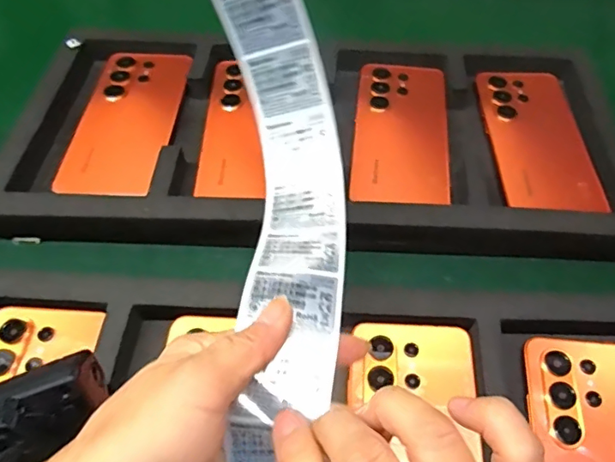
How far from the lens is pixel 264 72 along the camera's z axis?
0.296 meters

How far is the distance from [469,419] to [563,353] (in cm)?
18.0

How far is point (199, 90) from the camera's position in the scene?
0.460 meters

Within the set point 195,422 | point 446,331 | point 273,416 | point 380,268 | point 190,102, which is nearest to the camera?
point 195,422

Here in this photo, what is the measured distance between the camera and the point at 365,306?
1.058 ft

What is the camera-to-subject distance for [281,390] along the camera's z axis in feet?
0.695

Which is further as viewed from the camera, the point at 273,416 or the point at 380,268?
the point at 380,268

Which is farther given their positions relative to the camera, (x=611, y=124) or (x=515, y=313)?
(x=611, y=124)

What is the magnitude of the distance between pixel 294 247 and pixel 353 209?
11.1 centimetres

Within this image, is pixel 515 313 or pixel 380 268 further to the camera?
pixel 380 268

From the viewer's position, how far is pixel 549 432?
29.1 centimetres

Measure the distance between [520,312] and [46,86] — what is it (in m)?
0.413

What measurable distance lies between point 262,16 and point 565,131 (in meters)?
0.284

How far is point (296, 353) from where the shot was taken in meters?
0.220

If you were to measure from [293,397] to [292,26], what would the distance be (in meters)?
0.191

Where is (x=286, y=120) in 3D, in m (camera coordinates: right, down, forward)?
(-0.012, -0.064, 0.300)

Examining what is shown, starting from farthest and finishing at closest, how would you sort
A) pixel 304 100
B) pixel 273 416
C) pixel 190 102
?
pixel 190 102, pixel 304 100, pixel 273 416

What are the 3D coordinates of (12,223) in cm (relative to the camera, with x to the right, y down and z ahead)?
(-21.1, -0.5, 38.5)

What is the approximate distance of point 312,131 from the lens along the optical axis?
0.969 feet

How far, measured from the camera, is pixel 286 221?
0.284m

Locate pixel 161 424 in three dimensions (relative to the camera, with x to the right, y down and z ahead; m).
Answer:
(-0.046, 0.062, 0.168)

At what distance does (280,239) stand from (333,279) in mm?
43

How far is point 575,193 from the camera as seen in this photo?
0.381 m
